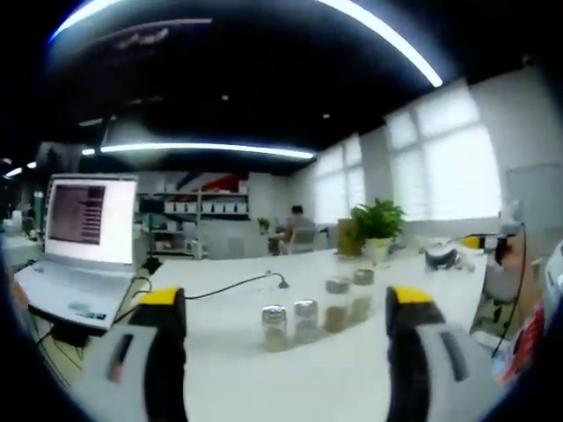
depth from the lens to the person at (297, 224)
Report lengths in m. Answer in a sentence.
The depth of the person at (297, 224) is 2.858 m.

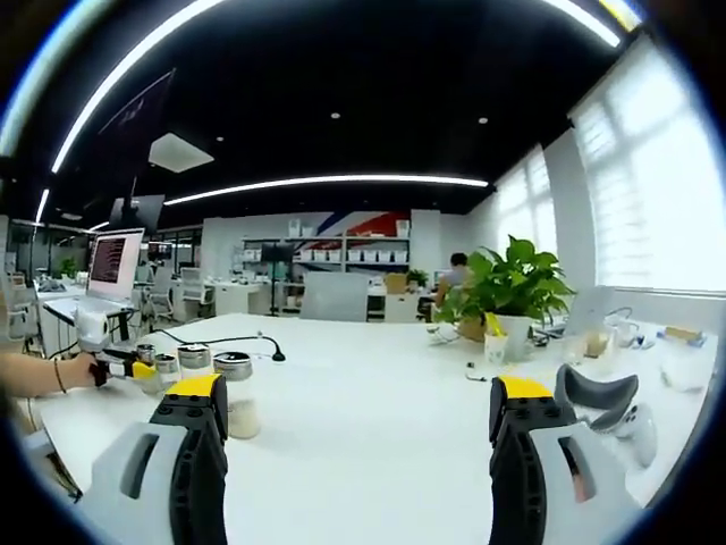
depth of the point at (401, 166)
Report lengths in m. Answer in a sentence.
The depth of the point at (401, 166) is 3.602 m.

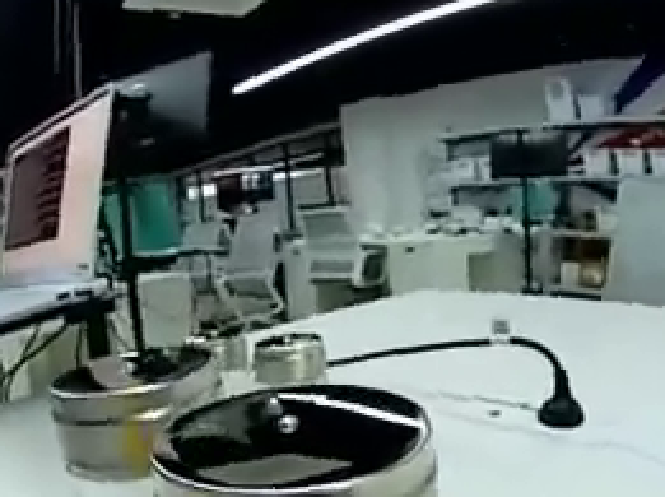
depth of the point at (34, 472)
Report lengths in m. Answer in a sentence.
The depth of the point at (34, 472) is 0.353 m.

